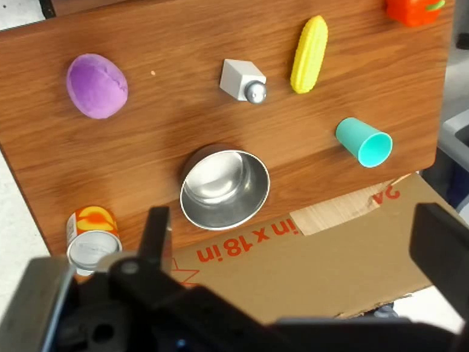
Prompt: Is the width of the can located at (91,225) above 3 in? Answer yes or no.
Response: no

